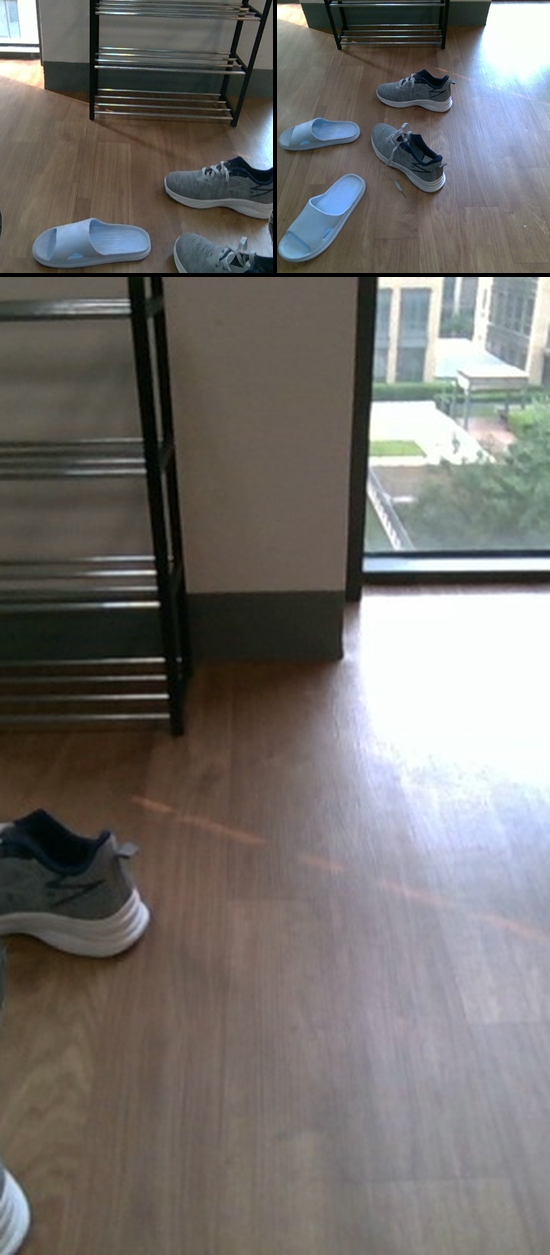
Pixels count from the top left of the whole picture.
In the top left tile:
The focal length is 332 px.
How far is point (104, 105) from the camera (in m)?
1.199
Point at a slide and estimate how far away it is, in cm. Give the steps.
Location: (90, 241)
Edges: (32, 248), (149, 235)
Span in pixels = √((149 - 32)² + (248 - 235)²) = 118 px
Actual span ≈ 23.6 cm
Distance from the camera = focal length × actual span / span in pixels = 332 × 23.6 / 118 = 66.4 cm
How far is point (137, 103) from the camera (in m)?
1.229
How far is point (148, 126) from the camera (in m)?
1.090
